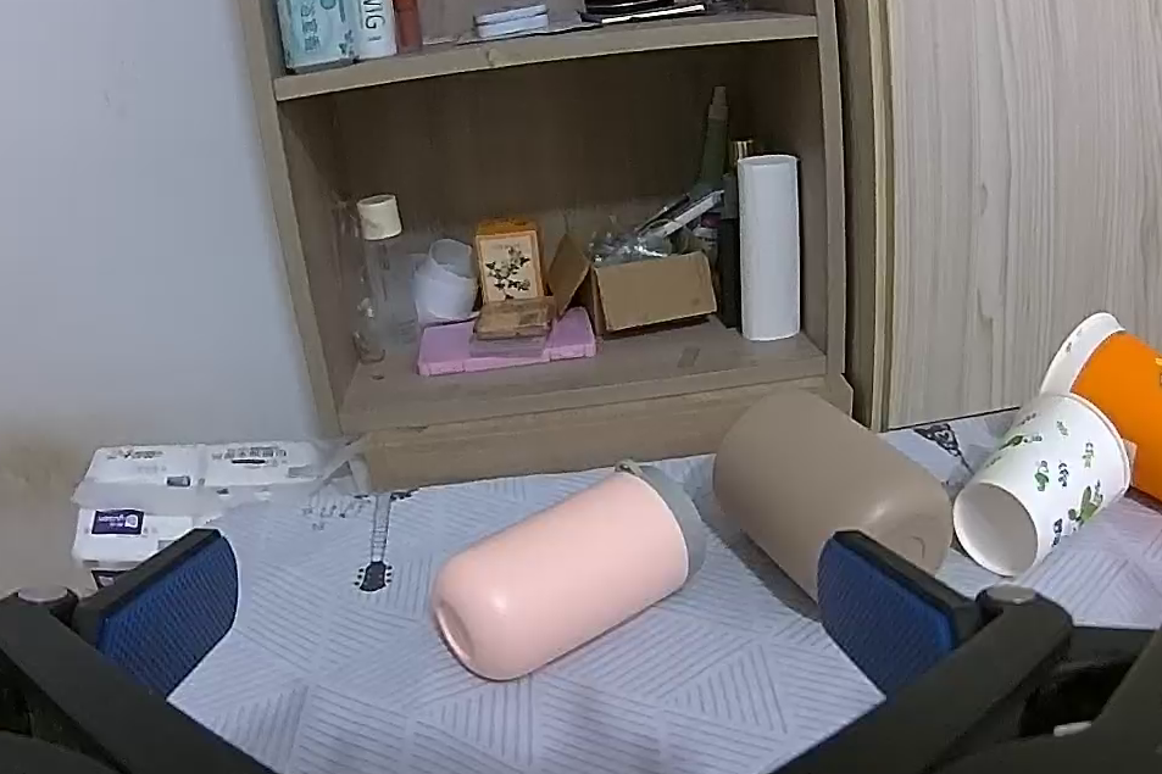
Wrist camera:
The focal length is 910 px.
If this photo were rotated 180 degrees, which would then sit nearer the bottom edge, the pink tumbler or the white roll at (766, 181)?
The white roll.
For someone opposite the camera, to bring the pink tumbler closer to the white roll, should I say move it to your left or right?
Left.
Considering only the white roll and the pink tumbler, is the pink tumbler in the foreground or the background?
The foreground.
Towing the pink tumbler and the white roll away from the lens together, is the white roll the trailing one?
No.
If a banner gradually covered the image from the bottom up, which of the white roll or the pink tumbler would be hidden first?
The pink tumbler.
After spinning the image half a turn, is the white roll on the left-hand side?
Yes.
